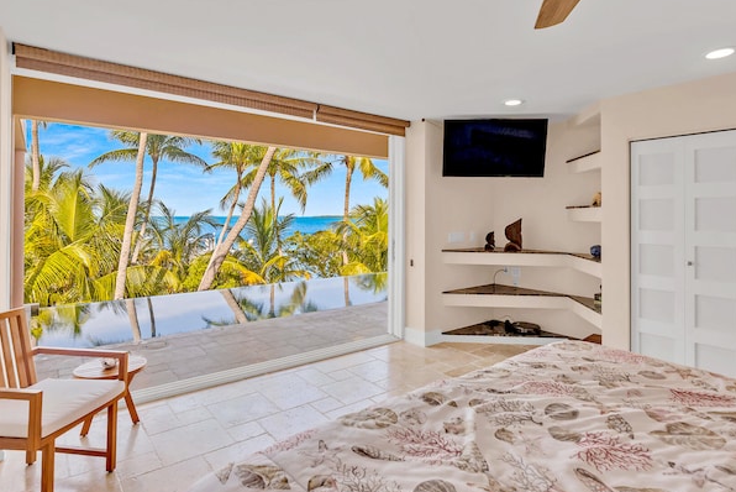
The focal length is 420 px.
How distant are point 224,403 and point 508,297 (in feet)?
9.80

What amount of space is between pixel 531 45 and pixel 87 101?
3.22 metres

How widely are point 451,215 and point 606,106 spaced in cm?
176

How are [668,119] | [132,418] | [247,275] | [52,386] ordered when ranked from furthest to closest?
[247,275], [668,119], [132,418], [52,386]

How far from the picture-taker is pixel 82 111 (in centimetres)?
321

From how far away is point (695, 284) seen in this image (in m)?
3.20

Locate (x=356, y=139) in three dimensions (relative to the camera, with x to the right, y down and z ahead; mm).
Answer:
(-141, -1276, 5018)

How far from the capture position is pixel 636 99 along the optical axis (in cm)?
342

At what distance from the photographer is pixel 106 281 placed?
7960 millimetres

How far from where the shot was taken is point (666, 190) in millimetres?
3317

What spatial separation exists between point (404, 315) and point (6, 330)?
3.38m

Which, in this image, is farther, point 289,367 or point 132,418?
point 289,367

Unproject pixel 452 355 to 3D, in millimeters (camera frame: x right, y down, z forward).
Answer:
(831, 1074, 4172)

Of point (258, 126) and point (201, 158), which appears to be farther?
point (201, 158)

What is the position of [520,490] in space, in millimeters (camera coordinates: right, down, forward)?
(363, 580, 1014)

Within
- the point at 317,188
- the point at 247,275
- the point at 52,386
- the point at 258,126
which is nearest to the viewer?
the point at 52,386

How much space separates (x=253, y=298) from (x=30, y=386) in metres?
5.31

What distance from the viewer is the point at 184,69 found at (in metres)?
2.87

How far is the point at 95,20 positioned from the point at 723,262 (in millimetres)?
4266

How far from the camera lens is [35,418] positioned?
1.69 m

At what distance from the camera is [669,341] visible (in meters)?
3.36

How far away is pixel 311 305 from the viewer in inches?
262

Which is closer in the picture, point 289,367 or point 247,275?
point 289,367
